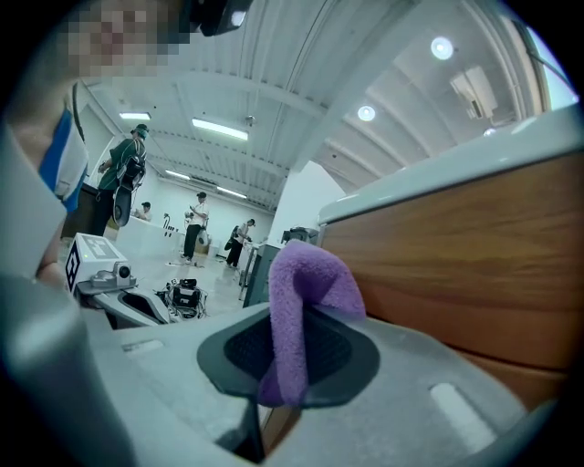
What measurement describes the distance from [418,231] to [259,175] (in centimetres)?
461.6

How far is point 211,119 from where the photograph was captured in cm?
204.9

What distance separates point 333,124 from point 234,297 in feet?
9.676

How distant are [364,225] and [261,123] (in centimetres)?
308.3

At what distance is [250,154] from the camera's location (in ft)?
10.468

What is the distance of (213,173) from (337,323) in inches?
227.14

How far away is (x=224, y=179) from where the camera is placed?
4604mm

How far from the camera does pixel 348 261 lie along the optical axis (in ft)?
0.369

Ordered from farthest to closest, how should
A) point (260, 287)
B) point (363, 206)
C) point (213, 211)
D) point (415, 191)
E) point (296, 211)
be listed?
point (213, 211), point (296, 211), point (260, 287), point (363, 206), point (415, 191)

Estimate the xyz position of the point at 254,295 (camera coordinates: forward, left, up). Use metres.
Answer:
(0.818, 0.255, -0.394)

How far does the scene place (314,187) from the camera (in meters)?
3.749

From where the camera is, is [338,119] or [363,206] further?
[338,119]

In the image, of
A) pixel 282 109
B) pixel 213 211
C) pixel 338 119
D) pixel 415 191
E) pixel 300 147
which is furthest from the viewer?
pixel 213 211

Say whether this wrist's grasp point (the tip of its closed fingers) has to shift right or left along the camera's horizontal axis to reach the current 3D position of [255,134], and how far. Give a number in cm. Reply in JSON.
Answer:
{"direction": "left", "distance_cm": 82.5}

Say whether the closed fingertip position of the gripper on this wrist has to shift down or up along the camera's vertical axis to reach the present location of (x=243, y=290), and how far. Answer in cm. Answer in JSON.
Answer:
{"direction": "down", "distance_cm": 91.8}

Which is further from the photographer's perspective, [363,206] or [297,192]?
[297,192]

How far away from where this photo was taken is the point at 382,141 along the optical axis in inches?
158.93

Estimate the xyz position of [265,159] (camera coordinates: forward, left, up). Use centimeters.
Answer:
(327.2, 75.1, 195.5)

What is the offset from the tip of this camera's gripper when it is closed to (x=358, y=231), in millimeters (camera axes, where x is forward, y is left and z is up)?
(5, -62, 56)

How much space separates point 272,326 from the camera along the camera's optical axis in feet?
0.241

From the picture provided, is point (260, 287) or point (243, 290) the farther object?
point (243, 290)

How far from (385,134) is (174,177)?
8.209 m

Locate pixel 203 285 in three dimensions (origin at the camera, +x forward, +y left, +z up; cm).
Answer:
(176.3, 135.5, -76.9)

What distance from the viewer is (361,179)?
5295 millimetres

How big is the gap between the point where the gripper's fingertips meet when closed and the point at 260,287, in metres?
0.805

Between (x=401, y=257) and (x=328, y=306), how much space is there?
57 mm

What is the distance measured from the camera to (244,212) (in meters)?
5.359
